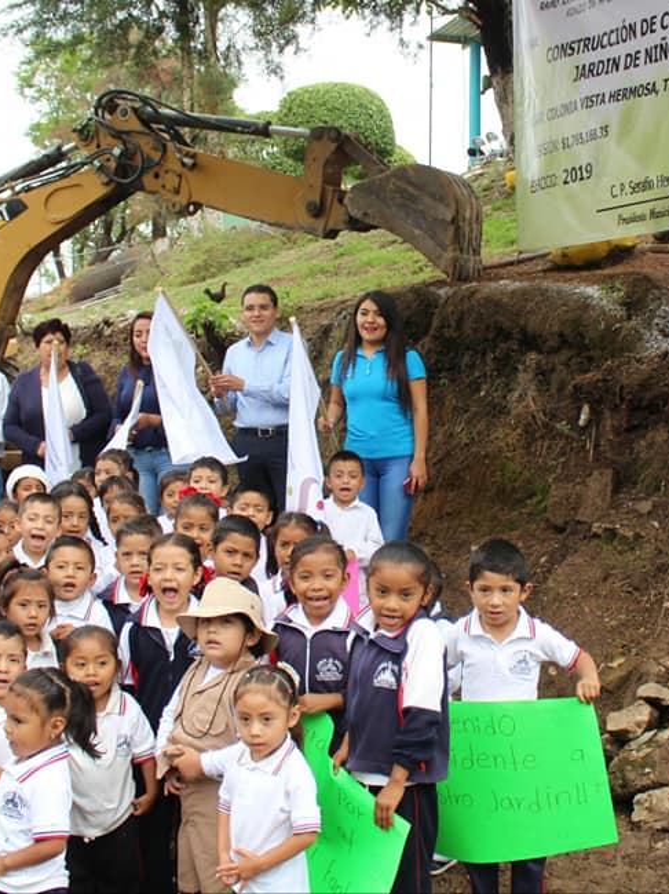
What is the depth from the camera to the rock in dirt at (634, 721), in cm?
492.2
